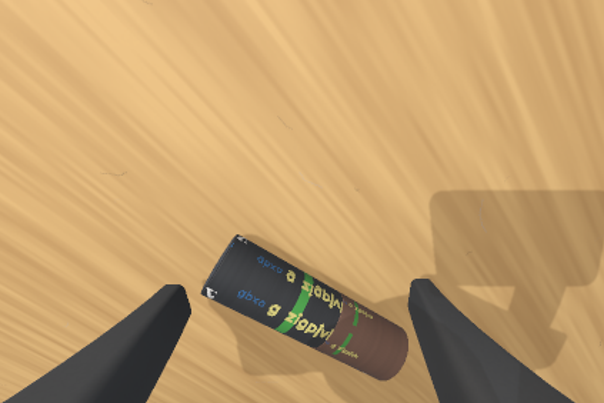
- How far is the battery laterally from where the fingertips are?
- right by 3 mm
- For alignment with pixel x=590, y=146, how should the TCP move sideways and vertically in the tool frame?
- right by 85 mm, up by 45 mm
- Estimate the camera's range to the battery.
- about 91 mm
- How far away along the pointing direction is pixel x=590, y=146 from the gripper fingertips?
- about 10 mm
